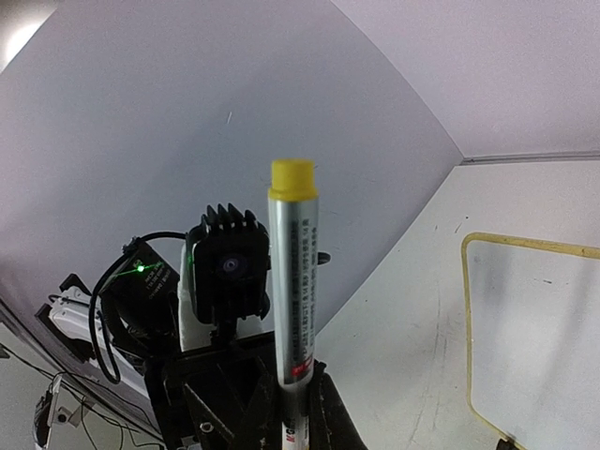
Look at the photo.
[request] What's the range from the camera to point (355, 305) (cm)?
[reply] 66.9
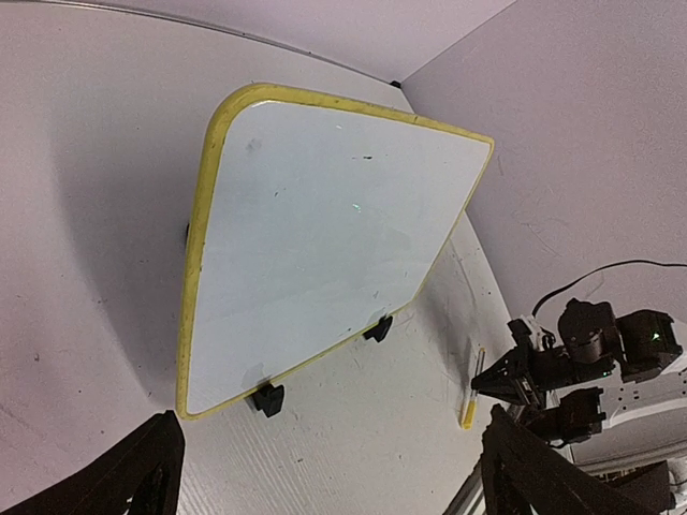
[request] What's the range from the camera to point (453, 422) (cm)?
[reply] 44.1
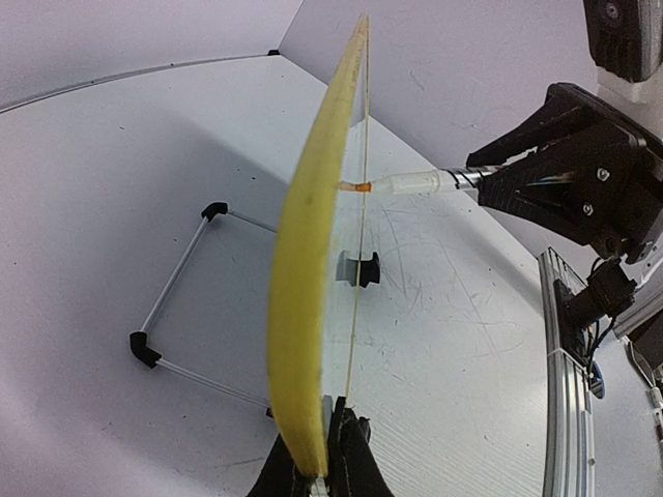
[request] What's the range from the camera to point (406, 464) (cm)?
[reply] 23.7
